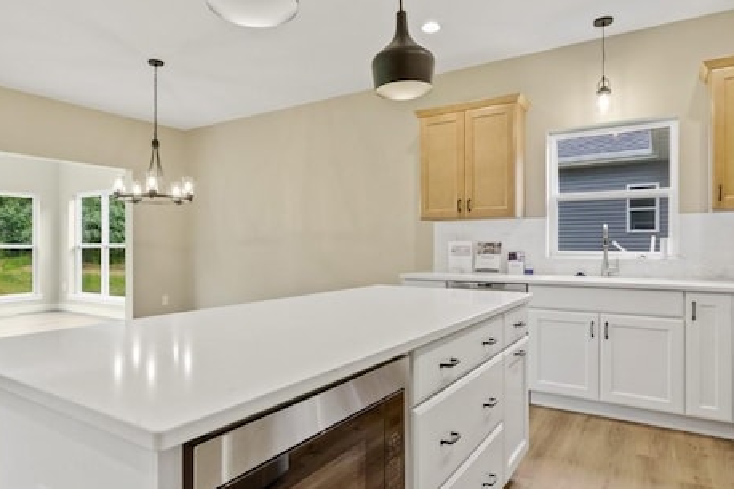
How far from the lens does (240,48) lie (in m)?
3.93

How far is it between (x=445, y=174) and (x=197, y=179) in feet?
13.0

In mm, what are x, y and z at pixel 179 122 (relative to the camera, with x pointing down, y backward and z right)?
(-1666, -6253, -2549)

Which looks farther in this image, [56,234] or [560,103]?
[56,234]

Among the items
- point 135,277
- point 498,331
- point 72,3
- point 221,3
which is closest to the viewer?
point 221,3

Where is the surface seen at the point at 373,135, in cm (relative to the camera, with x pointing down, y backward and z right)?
(-117, -495, 6)

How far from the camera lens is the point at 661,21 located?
11.5 feet

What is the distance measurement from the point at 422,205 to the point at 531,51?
63.2 inches

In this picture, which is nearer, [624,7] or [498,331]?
[498,331]

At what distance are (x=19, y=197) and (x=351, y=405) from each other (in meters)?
9.26

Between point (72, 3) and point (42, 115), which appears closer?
point (72, 3)

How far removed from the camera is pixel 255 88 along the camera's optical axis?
4972mm

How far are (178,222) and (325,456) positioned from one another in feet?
20.0

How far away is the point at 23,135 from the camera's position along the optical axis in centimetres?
489

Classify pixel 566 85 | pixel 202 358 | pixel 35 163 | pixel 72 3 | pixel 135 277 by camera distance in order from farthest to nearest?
1. pixel 35 163
2. pixel 135 277
3. pixel 566 85
4. pixel 72 3
5. pixel 202 358

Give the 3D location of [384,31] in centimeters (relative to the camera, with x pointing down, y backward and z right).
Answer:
(-166, -361, 13)

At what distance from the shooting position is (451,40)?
3.81m

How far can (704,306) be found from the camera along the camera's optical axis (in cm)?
295

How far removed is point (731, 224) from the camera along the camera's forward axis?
3334mm

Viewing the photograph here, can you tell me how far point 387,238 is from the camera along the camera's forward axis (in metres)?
4.87

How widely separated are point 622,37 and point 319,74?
2617mm

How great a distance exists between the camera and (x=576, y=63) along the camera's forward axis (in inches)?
153

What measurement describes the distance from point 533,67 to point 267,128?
3.20 meters
